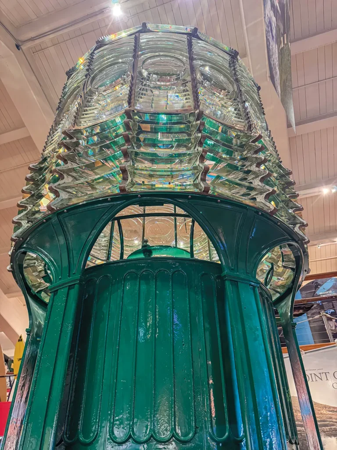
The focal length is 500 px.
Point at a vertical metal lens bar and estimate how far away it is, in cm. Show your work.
Pixel: (134, 72)
Opposite edges: (131, 108), (137, 33)
Size in pixels = √((137 - 131)² + (108 - 33)²) = 75 px
True size ≈ 75.0 cm
Distance from the camera = focal length × true size / size in pixels = 500 × 75.0 / 75 = 500.0 cm
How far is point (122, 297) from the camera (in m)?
4.09
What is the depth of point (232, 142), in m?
4.52
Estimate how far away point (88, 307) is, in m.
4.15
